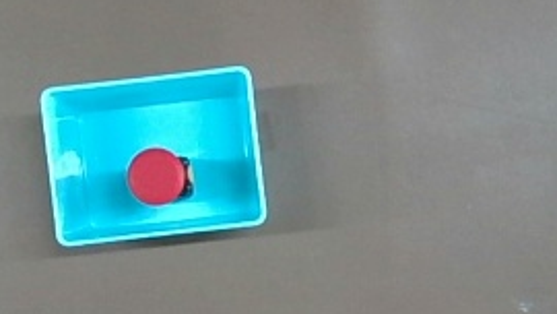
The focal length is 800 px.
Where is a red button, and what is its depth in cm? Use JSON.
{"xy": [157, 172], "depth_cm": 54.0}
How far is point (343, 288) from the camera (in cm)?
61.7
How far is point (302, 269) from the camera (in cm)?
61.7
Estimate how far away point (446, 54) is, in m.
0.608
